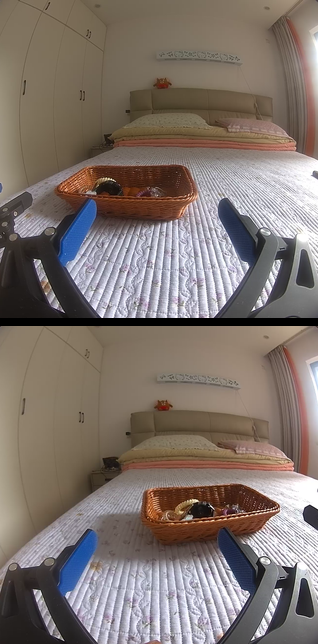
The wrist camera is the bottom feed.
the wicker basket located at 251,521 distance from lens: 9.4 inches
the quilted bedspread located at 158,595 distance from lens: 5.9 inches
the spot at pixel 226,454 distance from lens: 45.4 inches
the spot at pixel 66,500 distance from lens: 48.8 inches
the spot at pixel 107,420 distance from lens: 72.8 inches
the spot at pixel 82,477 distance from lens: 60.3 inches
